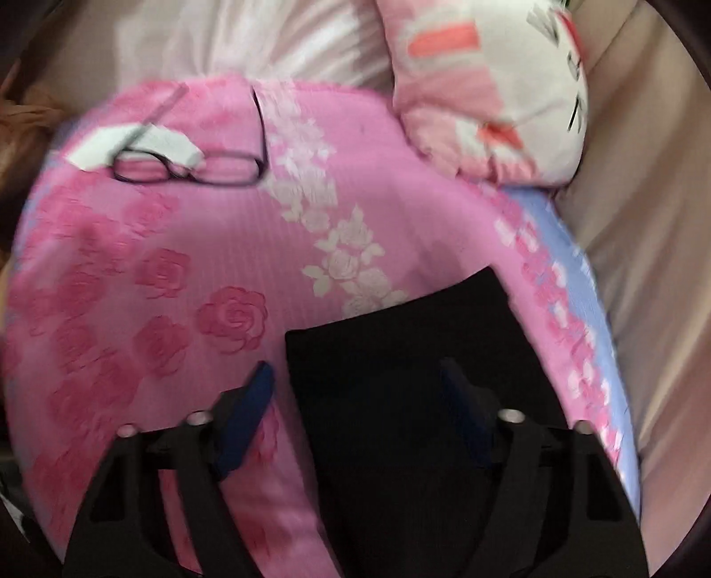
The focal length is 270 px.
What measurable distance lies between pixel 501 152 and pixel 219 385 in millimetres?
388

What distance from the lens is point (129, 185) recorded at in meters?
0.149

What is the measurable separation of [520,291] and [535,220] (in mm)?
201

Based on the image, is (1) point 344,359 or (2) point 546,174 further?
(2) point 546,174

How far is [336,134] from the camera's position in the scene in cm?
27.1

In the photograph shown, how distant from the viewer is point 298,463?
116 mm

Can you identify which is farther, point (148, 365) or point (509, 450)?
point (148, 365)

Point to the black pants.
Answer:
(400, 356)

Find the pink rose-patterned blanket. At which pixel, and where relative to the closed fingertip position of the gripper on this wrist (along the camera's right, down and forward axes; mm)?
(178, 276), offset (-103, -49, 9)

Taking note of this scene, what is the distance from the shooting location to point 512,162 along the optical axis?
28.7cm

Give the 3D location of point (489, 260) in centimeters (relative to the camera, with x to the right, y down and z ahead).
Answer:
(14.3, -3.8, 25.1)

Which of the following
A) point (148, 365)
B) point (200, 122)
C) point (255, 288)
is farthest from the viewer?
point (200, 122)

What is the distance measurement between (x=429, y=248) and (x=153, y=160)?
0.258 m

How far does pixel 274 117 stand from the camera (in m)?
0.254

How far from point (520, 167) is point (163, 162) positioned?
421 millimetres

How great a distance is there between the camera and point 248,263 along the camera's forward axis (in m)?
0.159

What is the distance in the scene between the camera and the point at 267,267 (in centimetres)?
16.2

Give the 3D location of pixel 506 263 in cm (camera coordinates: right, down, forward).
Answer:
(17.2, -3.7, 26.2)

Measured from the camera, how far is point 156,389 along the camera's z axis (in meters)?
0.106
